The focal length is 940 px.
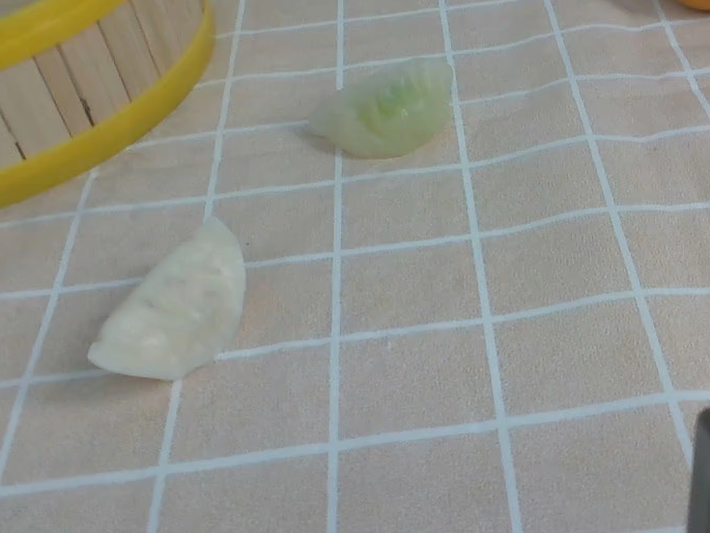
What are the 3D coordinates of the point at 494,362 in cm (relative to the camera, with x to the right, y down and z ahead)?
(4.2, 2.9, 27.9)

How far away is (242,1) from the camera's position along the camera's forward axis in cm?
46.7

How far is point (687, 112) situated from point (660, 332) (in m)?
0.113

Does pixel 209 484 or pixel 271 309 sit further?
pixel 271 309

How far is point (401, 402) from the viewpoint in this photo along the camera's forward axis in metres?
0.275

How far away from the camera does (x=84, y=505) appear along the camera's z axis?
270 millimetres

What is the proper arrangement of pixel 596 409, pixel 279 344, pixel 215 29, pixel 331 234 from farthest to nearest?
pixel 215 29 → pixel 331 234 → pixel 279 344 → pixel 596 409

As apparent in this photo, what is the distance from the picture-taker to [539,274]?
303 mm

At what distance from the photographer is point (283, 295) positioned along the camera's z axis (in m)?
0.317

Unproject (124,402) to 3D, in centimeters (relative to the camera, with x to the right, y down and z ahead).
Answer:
(-6.9, 4.1, 29.5)

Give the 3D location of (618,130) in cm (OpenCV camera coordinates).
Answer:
(10.0, -5.2, 34.8)

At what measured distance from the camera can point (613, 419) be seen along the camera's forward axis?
0.257 m

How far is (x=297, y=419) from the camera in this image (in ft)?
0.912

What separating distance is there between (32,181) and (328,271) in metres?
0.127

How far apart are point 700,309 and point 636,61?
0.140 m

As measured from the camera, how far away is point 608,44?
390mm

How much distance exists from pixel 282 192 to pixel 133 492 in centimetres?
12.8

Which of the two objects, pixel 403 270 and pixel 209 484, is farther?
pixel 403 270

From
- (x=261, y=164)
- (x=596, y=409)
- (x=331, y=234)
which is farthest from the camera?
(x=261, y=164)

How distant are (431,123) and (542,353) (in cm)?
11.6

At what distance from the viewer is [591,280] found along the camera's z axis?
296mm

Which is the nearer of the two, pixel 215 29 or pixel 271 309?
pixel 271 309

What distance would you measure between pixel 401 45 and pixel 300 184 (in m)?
0.099
